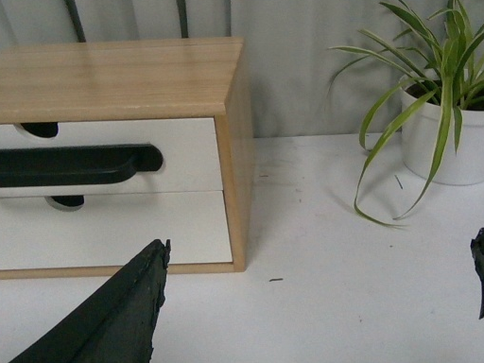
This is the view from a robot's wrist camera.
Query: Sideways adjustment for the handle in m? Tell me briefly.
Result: That's 0.181 metres to the left.
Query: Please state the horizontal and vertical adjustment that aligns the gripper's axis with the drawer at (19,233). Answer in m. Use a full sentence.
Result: The gripper should go 0.287 metres to the left and 0.206 metres down.
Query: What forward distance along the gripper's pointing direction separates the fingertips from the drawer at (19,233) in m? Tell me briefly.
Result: About 0.234 metres.
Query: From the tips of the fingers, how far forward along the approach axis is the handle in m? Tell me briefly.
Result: Roughly 0.207 metres ahead of the tips.
